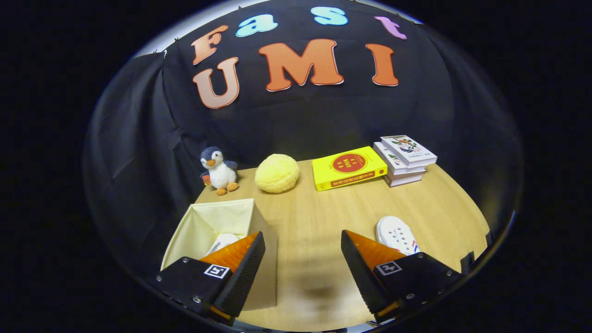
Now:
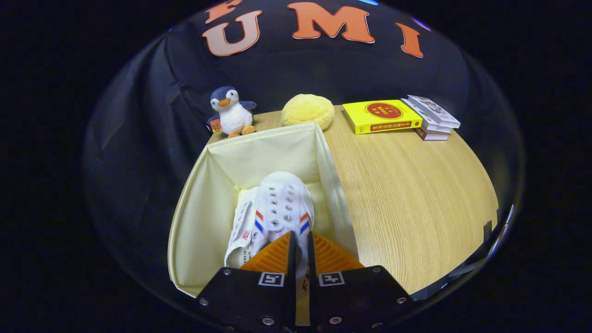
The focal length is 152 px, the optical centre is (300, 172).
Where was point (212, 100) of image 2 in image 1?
[202, 159]
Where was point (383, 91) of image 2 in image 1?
[358, 135]
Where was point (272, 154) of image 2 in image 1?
[231, 216]
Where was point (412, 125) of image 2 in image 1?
[376, 174]
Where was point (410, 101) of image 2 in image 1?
[382, 144]
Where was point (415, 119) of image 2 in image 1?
[379, 168]
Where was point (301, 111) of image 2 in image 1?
[267, 174]
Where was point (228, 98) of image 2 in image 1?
[213, 159]
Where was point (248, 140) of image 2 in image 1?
[214, 206]
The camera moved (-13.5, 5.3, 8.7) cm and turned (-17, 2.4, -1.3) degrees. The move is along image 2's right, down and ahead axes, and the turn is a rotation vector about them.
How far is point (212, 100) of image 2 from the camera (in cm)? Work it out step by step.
Same point in image 1: (202, 159)
Lens distortion: too large to triangulate
Depth ~ 39.2 cm
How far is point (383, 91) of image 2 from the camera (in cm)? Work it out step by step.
Same point in image 1: (358, 135)
Lens distortion: too large to triangulate
Depth ~ 55.2 cm
